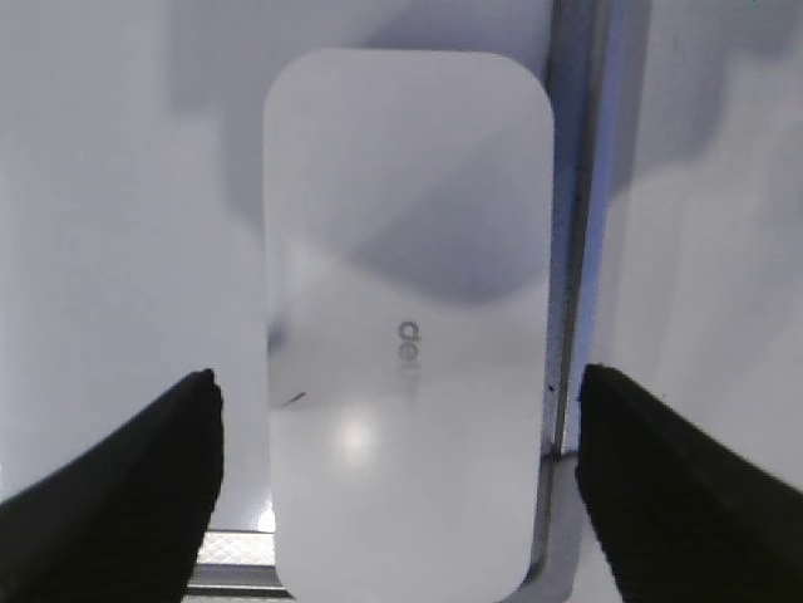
Q: Quick one: lateral offset from the jaws to the white eraser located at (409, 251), in millimetres?
A: right: 3
Q: fingertips to the white eraser, forward component along the approach axis only, in millimetres? Digits only.
A: 25
Q: Teleop check: in the wrist view, should I jog up or down to line up with the white eraser, and how far, in millimetres?
A: up: 23
